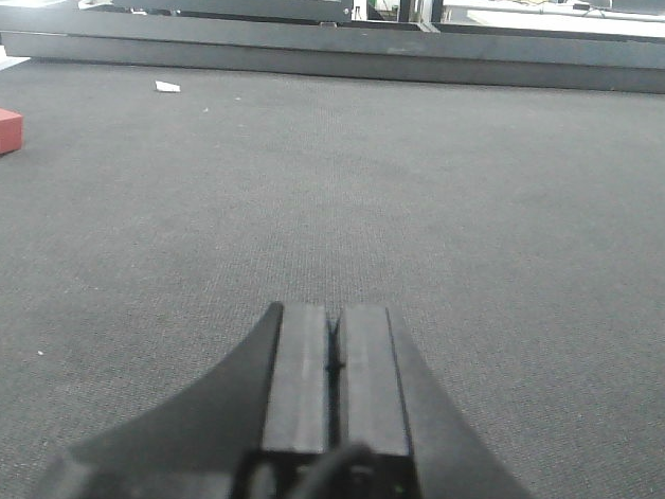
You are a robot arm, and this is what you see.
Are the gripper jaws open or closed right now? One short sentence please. The gripper looks closed or almost closed, with the two fingers side by side.
Depth estimate for the small white scrap at (165, 86), please. In inches, please. Leave out the unit. 30
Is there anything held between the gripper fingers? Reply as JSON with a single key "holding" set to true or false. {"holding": false}
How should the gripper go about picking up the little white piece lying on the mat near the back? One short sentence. Come down gently from above and pinch it lightly, since it's small and lies low on the mat.
